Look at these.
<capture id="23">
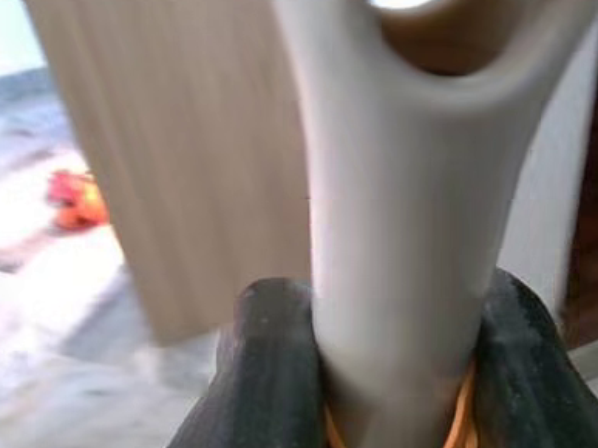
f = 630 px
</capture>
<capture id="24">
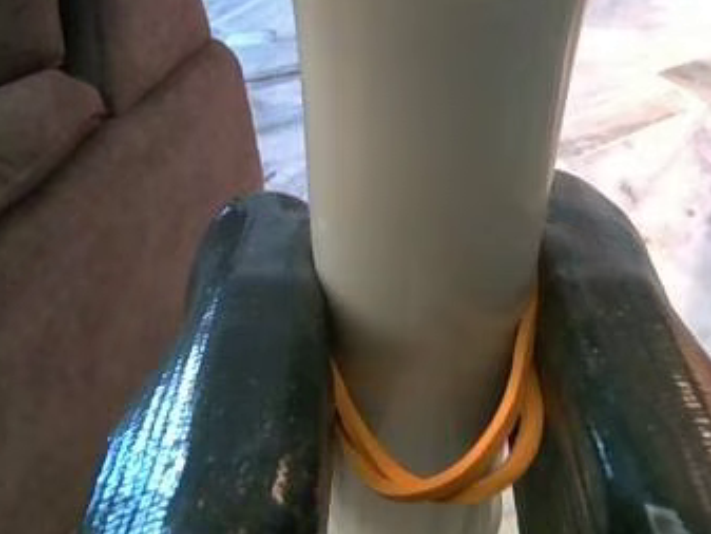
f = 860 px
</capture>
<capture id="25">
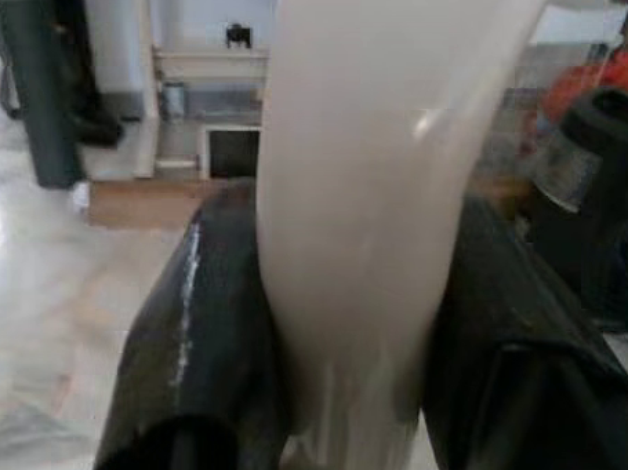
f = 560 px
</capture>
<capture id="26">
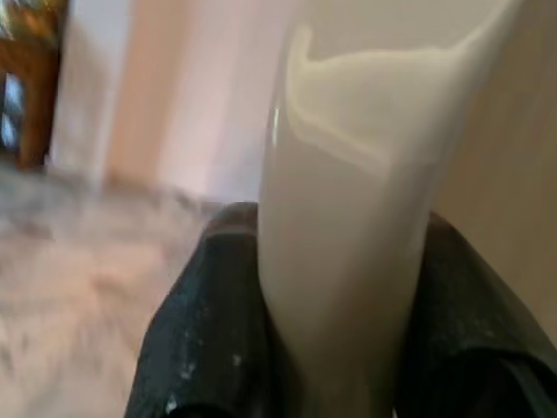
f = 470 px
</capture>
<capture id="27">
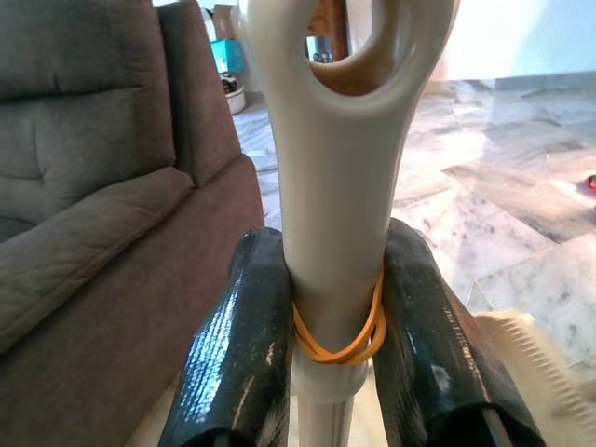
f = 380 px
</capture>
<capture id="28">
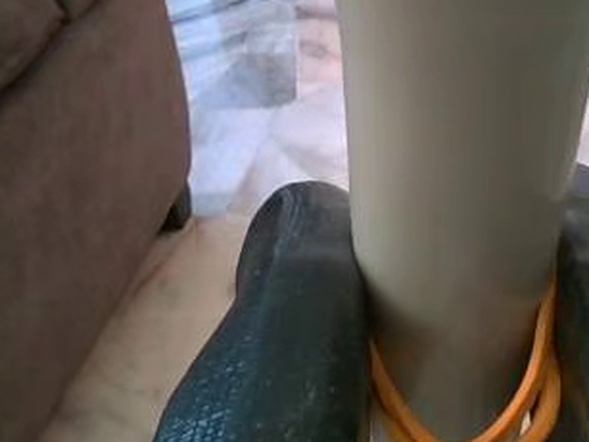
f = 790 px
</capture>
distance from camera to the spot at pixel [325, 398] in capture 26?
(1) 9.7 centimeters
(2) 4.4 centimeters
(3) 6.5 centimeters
3

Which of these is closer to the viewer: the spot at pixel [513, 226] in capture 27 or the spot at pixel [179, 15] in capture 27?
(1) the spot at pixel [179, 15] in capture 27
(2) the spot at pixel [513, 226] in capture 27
1

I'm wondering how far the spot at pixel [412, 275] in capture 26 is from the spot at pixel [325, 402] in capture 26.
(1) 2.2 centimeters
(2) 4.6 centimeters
1

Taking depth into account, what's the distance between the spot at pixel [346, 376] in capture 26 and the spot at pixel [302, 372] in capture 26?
0.6 centimeters

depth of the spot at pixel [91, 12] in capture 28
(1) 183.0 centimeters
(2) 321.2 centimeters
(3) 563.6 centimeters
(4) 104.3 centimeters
4

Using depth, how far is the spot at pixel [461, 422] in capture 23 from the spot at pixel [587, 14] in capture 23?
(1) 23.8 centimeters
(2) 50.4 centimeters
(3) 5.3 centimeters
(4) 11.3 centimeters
3

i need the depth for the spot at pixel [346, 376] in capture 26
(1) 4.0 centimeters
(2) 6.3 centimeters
2

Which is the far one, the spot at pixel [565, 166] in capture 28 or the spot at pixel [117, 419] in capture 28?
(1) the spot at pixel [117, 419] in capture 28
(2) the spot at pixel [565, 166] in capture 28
1

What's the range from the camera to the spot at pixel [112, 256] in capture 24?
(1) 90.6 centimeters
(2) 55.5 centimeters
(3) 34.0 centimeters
1

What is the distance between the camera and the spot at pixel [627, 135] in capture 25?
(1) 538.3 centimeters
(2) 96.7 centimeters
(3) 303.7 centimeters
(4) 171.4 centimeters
2

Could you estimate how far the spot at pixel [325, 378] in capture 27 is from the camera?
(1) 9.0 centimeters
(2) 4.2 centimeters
1

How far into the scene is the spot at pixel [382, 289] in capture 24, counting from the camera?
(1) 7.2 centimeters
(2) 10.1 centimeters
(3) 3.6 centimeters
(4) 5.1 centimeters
1

